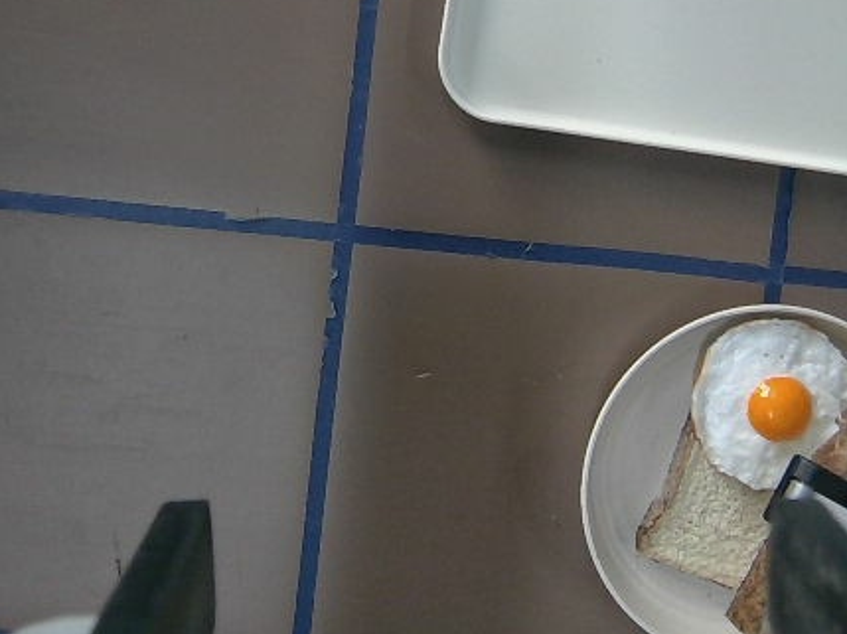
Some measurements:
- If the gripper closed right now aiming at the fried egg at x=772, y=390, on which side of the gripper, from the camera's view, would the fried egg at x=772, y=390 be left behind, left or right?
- Right
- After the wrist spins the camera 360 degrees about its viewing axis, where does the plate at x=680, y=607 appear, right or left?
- Right
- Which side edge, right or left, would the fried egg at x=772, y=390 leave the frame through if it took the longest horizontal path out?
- Left
